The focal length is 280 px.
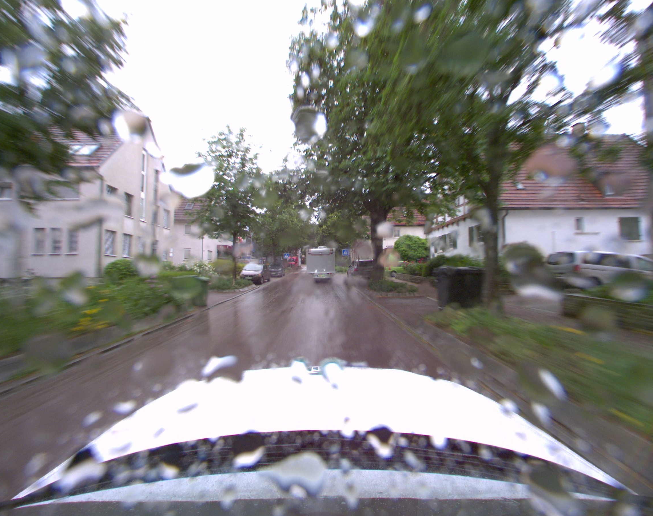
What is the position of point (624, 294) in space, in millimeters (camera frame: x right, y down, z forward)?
(6584, 801, 6442)

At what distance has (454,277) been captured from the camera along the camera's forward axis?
7577mm

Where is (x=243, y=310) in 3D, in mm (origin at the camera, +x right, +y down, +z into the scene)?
(-2803, 1725, 9149)

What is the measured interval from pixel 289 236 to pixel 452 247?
17.8 meters

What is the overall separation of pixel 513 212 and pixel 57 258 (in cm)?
2642

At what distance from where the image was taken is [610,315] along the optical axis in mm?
6471

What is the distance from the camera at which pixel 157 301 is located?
705 cm

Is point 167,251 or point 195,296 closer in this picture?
point 195,296

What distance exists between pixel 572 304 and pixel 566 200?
41.2 feet

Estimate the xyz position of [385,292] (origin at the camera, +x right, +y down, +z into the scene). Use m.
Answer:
(2.56, 1.52, 12.41)

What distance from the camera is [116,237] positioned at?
56.6 ft

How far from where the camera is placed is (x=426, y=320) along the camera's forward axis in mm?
6446

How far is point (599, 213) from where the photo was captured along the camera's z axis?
1644cm

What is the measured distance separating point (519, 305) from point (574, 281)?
518 centimetres

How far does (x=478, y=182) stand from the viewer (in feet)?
22.0

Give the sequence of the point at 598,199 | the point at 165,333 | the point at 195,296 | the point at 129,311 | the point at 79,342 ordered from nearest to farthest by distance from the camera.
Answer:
the point at 79,342, the point at 129,311, the point at 165,333, the point at 195,296, the point at 598,199

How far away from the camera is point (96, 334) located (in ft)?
17.0

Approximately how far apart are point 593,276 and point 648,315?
8421mm

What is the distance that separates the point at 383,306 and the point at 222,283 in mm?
9339

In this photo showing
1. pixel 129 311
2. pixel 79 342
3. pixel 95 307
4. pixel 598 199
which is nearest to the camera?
pixel 79 342

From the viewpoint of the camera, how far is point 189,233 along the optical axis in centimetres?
2949

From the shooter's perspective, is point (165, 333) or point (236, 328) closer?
point (236, 328)

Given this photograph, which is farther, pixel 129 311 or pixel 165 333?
pixel 165 333
